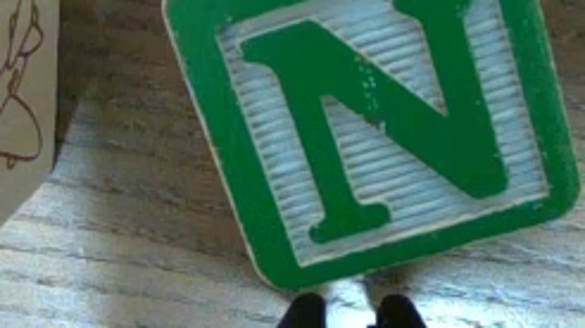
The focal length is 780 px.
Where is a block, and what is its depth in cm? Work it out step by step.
Position in the image: (355, 29)
Opposite edges: (208, 136), (545, 35)
Size in the image = √((545 - 208)² + (136 - 35)²) = 352 px
Actual size ≈ 2.9 cm
Depth = focal length × actual size / size in the image = 780 × 2.9 / 352 = 6.4 cm
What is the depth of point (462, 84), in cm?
6.4
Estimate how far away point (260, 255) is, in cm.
6.9
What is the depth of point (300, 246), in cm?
6.8
